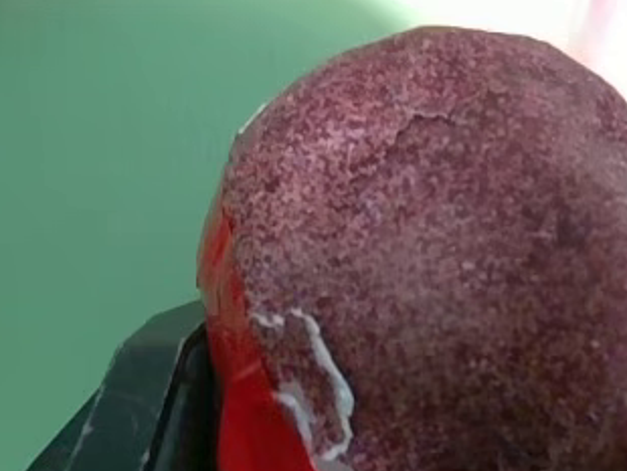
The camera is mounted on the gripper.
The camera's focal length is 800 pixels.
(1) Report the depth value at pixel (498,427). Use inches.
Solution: 2.4in.
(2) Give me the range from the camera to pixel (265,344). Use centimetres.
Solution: 6.6cm.
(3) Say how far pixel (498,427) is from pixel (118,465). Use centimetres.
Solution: 3.0cm.
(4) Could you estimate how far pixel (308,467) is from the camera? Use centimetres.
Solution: 6.5cm.
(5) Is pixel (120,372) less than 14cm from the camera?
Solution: Yes.
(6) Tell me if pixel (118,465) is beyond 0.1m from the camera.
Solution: No.
